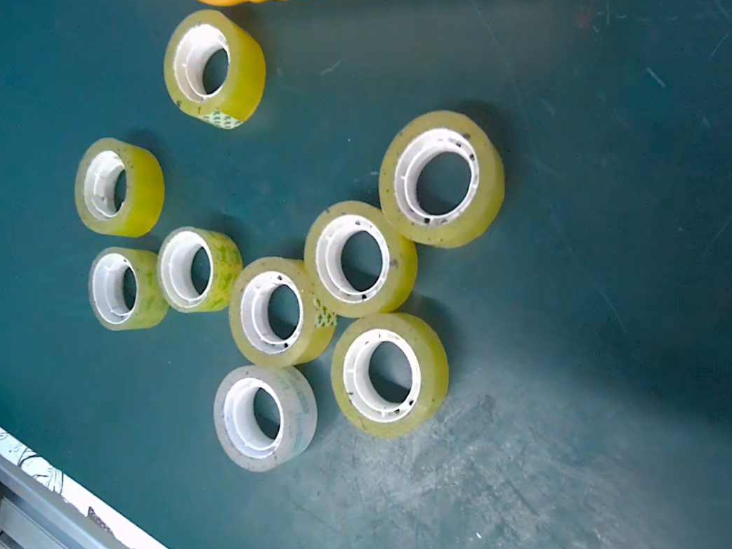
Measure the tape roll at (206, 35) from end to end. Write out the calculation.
Physical span ≈ 5.3 cm
Edge pixels: (171, 38), (257, 105)
Apparent span = √((257 − 171)² + (105 − 38)²) = 109 px
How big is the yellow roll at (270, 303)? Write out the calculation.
Physical span ≈ 5.0 cm
Edge pixels: (247, 266), (306, 361)
Apparent span = √((306 − 247)² + (361 − 266)²) = 112 px
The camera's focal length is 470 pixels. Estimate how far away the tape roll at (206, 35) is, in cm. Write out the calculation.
Depth = focal length × physical span ÷ apparent span = 470 × 5.3 ÷ 109 = 22.9 cm
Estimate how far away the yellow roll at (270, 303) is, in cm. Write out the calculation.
Depth = focal length × physical span ÷ apparent span = 470 × 5.0 ÷ 112 = 21.0 cm
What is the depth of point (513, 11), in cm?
19.0
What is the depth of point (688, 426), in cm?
17.0
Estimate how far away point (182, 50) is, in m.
0.234
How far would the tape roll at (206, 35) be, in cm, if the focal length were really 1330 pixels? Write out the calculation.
Depth = focal length × physical span ÷ apparent span = 1330 × 5.3 ÷ 109 = 64.7 cm
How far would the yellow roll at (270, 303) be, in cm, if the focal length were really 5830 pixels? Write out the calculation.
Depth = focal length × physical span ÷ apparent span = 5830 × 5.0 ÷ 112 = 260.3 cm
